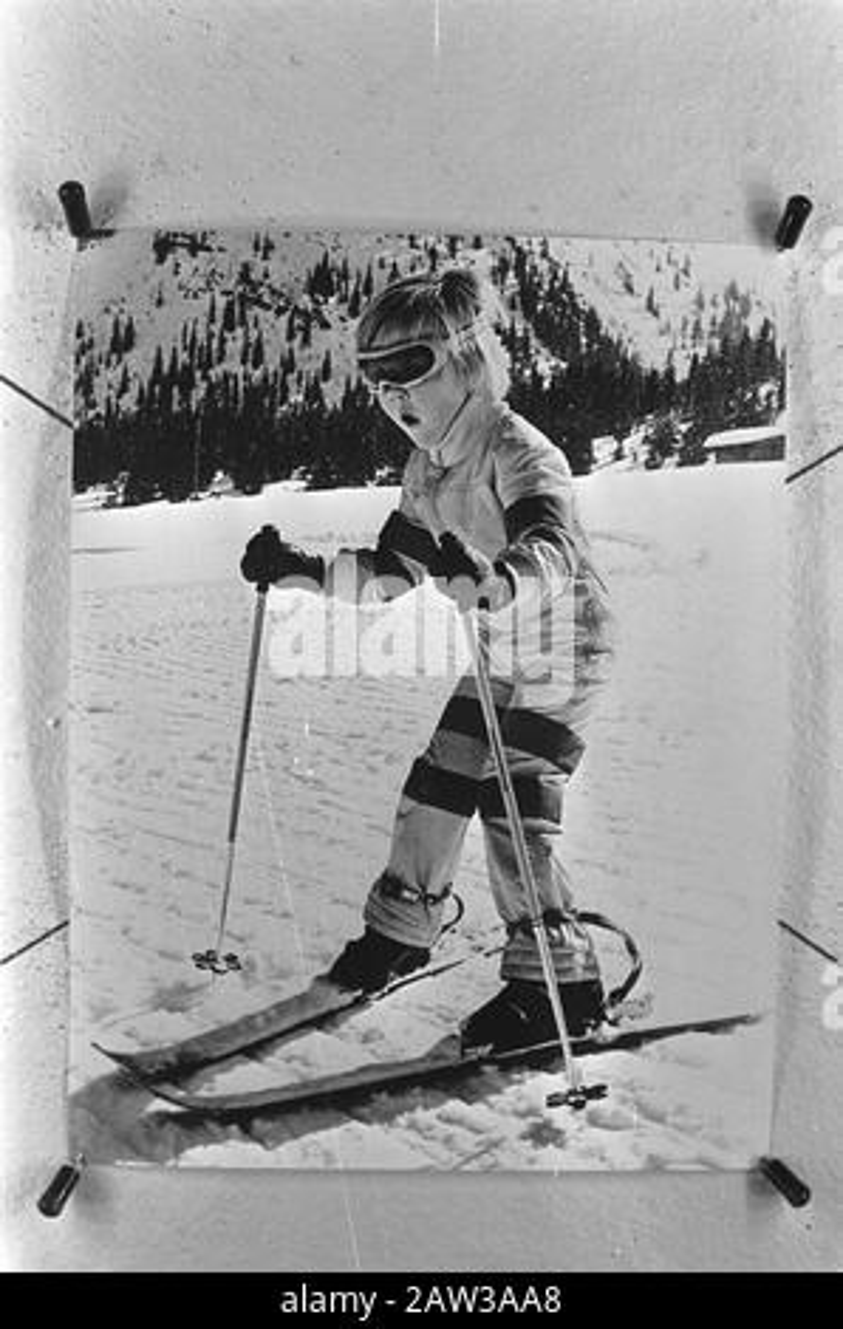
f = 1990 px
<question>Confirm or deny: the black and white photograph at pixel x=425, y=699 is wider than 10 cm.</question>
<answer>Yes.</answer>
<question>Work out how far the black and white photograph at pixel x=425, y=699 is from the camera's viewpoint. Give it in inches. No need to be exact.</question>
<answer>Roughly 20 in.</answer>
